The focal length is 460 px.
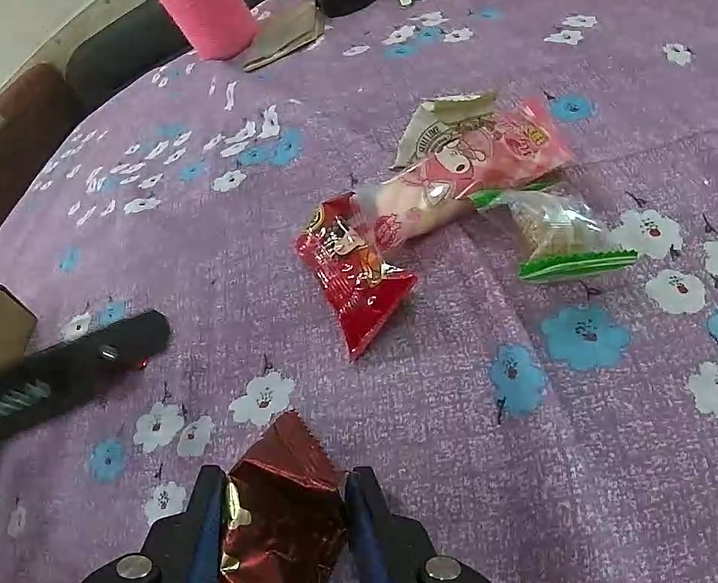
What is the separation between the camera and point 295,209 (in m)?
0.214

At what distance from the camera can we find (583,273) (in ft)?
0.452

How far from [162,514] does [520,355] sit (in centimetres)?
13.1

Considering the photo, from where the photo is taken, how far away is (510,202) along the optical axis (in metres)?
0.146

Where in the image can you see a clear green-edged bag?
(560, 237)

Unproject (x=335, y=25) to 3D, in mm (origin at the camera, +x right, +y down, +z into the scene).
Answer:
(-11, -251, 384)

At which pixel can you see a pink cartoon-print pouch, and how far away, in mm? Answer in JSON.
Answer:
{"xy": [462, 170], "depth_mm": 161}

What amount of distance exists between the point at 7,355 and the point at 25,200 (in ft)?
1.197

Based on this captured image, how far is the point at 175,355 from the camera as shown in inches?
7.35

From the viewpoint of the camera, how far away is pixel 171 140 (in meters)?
0.357

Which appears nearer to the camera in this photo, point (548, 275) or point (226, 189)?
point (548, 275)

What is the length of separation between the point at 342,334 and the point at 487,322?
5.0 centimetres

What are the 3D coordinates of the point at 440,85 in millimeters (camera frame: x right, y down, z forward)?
(49, -116, 242)

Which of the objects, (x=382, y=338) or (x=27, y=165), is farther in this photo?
(x=27, y=165)

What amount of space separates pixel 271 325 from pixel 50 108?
1.800 metres

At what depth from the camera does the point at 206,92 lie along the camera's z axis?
394 mm

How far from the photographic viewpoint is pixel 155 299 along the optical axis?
0.217 metres

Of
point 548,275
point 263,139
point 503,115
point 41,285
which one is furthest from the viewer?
point 41,285

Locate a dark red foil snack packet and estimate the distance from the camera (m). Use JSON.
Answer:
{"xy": [279, 547], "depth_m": 0.096}

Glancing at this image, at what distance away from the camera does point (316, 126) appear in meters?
0.255
